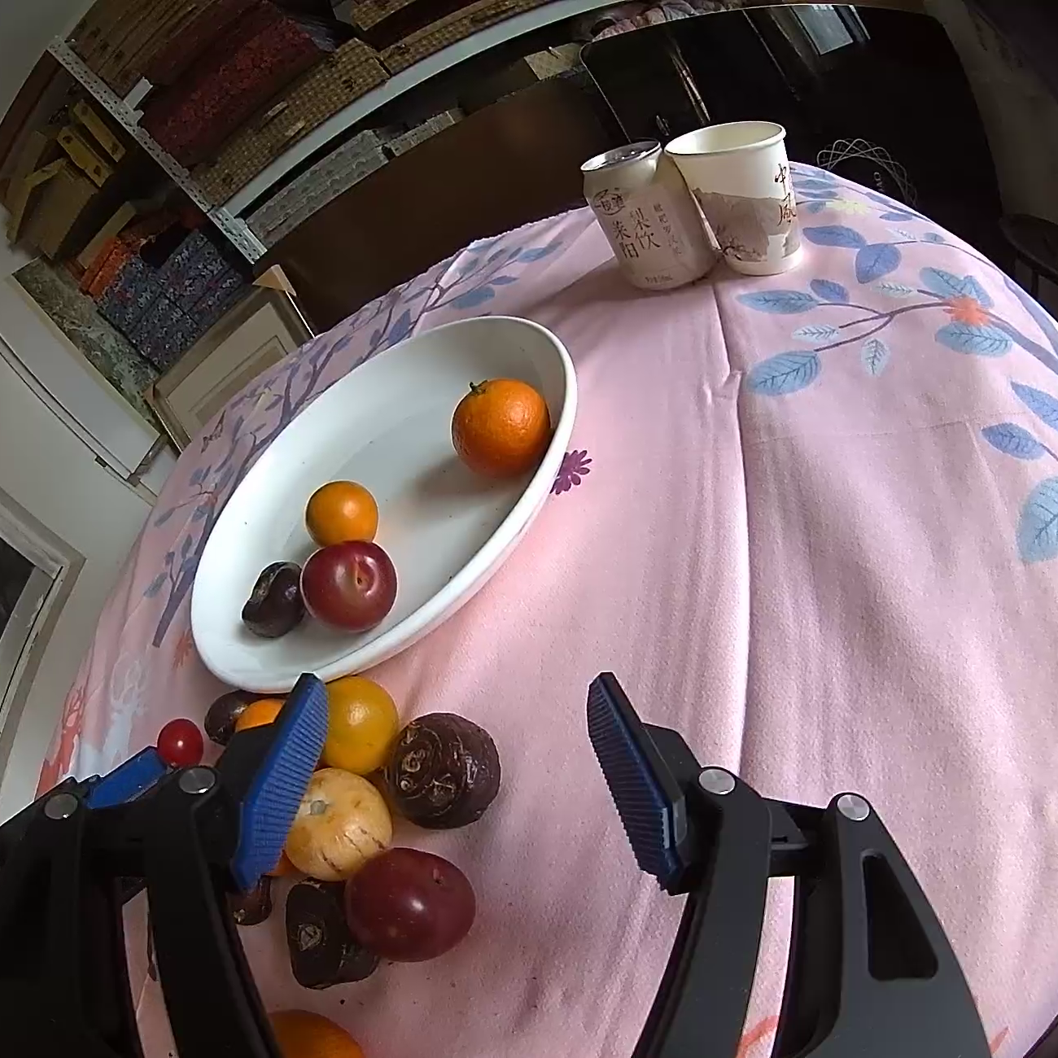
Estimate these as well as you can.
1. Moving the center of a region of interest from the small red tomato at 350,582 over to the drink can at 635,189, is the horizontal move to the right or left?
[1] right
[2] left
1
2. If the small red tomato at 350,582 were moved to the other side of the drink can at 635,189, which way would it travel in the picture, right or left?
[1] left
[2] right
2
